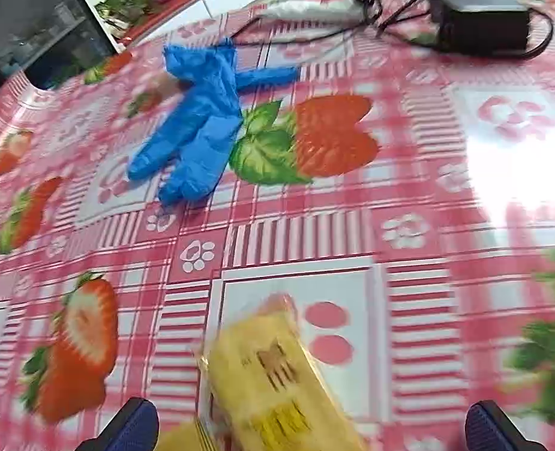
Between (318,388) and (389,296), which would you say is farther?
(389,296)

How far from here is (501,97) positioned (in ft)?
0.607

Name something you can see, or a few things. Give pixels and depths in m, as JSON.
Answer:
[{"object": "yellow rectangular wafer pack", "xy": [293, 418], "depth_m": 0.106}, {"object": "strawberry-check desk", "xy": [485, 220], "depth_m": 0.141}]

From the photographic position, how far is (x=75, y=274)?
20.1 cm

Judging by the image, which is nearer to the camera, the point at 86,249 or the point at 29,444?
the point at 29,444

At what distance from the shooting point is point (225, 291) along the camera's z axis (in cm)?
15.9

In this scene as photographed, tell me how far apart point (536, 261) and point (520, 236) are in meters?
0.013

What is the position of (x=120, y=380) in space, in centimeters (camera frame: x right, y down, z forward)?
(-7.4, 6.8, 14.9)

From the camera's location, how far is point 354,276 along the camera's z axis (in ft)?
0.475

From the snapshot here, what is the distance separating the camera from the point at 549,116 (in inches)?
6.57

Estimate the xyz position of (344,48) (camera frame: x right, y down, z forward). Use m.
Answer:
(0.047, -0.138, 0.258)

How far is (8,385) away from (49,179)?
0.189 metres

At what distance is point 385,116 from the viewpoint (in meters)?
0.197

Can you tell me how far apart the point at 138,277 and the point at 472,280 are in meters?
0.157

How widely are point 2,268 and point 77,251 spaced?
0.107 metres

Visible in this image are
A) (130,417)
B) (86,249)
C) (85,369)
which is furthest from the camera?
(86,249)

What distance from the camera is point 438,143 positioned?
0.174 meters

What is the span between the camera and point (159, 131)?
0.757 feet
